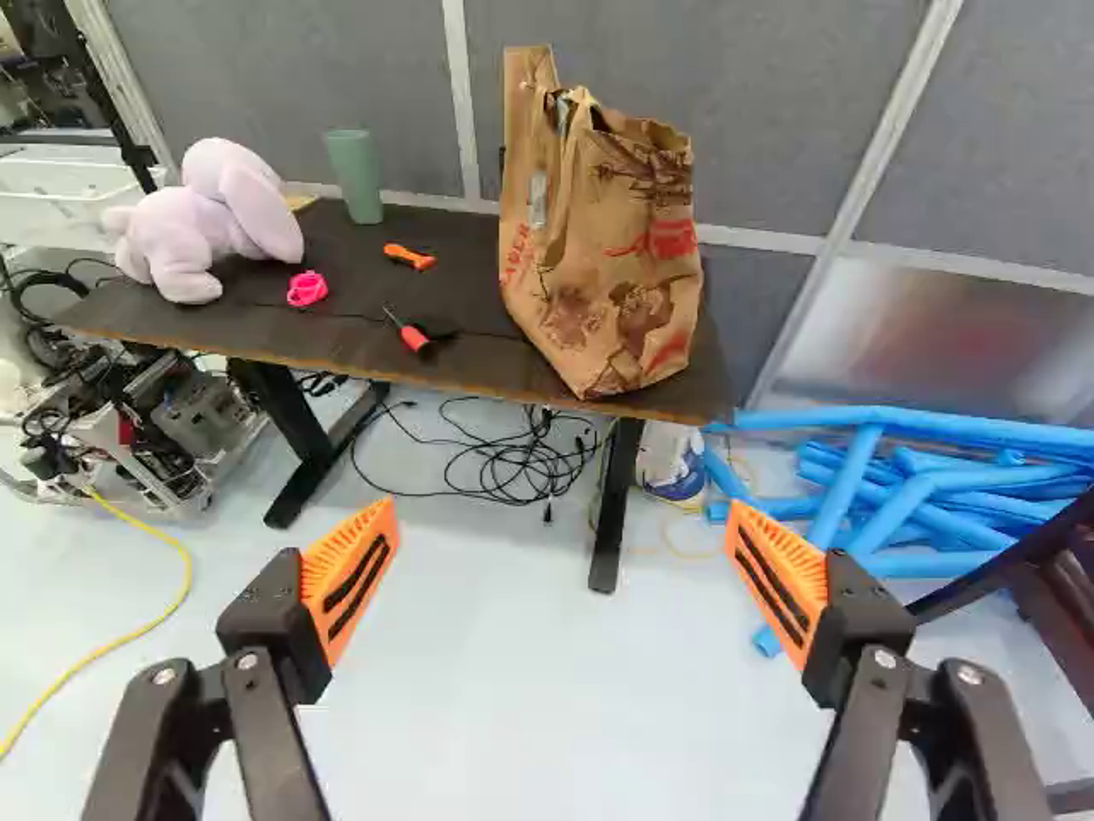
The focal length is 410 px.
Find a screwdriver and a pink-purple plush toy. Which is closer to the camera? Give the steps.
Screwdriver: at (416, 341), depth ~ 59.1 cm
Pink-purple plush toy: at (226, 209), depth ~ 68.1 cm
Depths: 59.1 < 68.1
Closer to the camera: screwdriver
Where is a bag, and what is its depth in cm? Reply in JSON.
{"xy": [599, 248], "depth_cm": 45.6}
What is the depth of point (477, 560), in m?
1.073
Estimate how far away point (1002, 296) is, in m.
0.971
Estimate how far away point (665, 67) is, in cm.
79.8
